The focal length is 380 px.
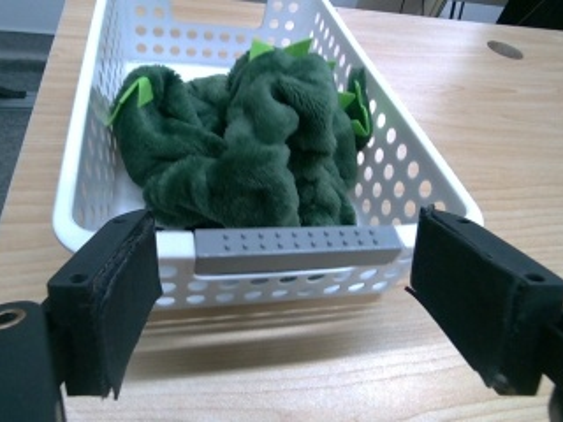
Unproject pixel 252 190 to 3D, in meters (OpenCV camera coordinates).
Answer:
(-0.012, -0.008, 0.153)

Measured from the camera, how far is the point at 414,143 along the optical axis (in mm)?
209

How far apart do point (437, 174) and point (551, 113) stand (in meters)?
0.336

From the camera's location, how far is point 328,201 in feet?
0.685

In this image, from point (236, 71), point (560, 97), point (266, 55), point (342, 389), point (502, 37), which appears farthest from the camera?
point (502, 37)

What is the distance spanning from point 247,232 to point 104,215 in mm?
92

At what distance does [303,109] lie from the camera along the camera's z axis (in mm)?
166

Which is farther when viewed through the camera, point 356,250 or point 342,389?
point 342,389

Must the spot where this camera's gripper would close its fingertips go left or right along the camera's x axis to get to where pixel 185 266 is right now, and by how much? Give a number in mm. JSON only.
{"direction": "left", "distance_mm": 33}

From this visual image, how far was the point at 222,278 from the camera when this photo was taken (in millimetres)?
168

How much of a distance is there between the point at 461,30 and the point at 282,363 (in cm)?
55.6

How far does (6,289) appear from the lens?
17.7cm

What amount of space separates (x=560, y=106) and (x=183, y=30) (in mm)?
420

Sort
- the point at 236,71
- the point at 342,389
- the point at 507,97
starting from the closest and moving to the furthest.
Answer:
the point at 342,389, the point at 236,71, the point at 507,97

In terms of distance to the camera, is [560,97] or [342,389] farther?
[560,97]

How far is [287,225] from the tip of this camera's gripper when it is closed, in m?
0.046

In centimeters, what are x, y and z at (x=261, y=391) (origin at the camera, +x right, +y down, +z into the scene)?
(-1.0, 8.4, 17.7)

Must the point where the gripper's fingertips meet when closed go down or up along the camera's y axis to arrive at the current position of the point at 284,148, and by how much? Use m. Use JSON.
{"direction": "up", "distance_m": 0.033}

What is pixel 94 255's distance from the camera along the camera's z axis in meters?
0.071

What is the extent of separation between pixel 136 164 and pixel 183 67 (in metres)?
0.162

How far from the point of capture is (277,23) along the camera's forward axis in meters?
0.330

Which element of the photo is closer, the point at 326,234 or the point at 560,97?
the point at 326,234

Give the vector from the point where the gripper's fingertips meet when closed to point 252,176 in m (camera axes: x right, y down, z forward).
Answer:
(-0.011, -0.021, 0.037)

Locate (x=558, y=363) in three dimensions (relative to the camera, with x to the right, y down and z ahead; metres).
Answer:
(0.047, 0.026, 0.070)

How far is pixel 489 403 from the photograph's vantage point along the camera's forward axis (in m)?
0.200

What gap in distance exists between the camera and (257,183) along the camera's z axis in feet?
0.498

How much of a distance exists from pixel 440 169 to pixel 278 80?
0.298 feet
